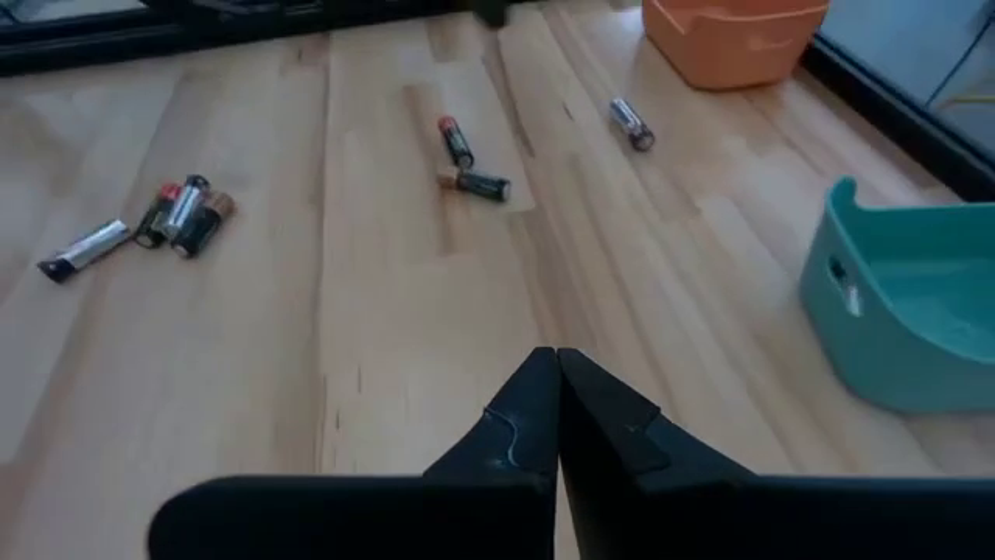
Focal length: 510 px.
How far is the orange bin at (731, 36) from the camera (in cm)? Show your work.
Physical size ≈ 10.9 cm
Edge pixels: (655, 45), (806, 45)
Apparent size = 806 - 655 = 151 px
Distance = focal length * physical size / apparent size = 510 * 10.9 / 151 = 36.8 cm
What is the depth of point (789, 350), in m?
0.242
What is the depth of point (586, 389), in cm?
8.2
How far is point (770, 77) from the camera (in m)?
0.384
